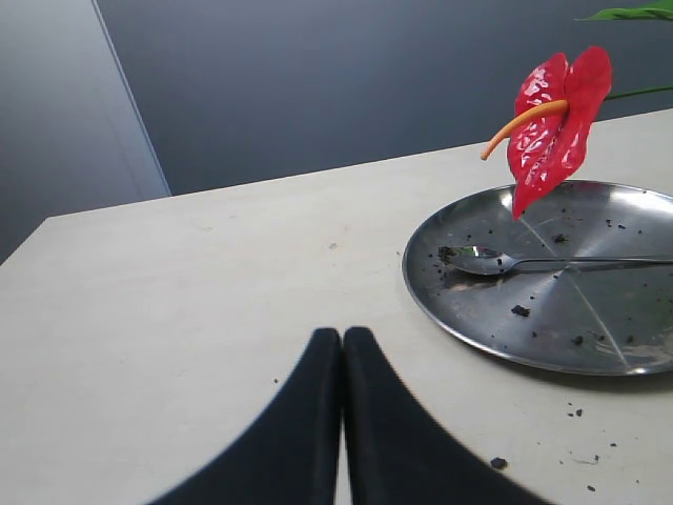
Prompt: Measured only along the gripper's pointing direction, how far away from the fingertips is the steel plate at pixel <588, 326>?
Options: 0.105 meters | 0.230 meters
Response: 0.230 meters

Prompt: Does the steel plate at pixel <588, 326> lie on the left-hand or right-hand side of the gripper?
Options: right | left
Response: right

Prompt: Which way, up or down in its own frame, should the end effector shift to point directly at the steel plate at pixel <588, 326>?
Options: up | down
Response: down

